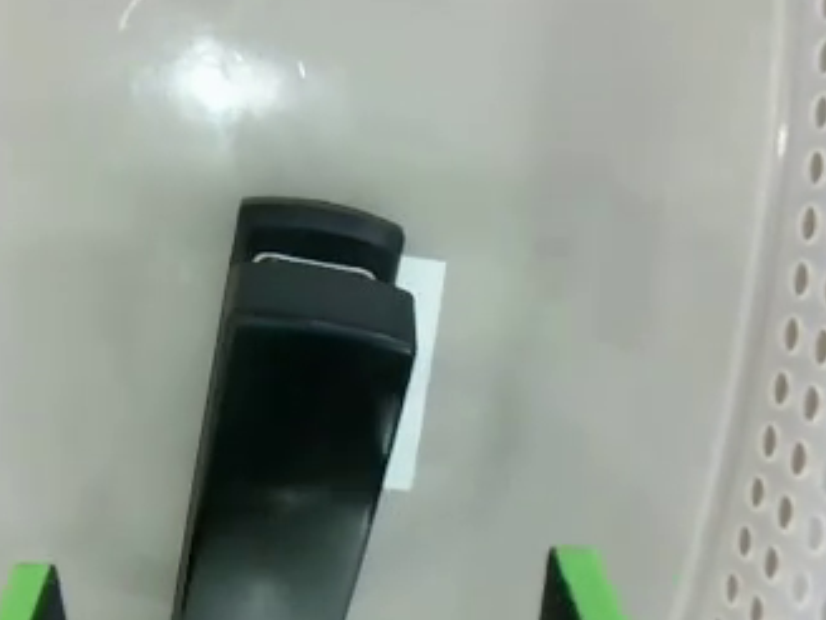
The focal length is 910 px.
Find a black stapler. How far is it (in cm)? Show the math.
Position in the image: (285, 568)
Edges: (194, 485), (373, 515)
Span in the image = √((373 - 194)² + (515 - 485)²) = 181 px
Physical span ≈ 2.9 cm
Depth = focal length · physical span / span in the image = 910 · 2.9 / 181 = 14.6 cm
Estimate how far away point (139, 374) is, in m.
0.188
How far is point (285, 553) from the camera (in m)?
0.147
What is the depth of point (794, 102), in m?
0.176
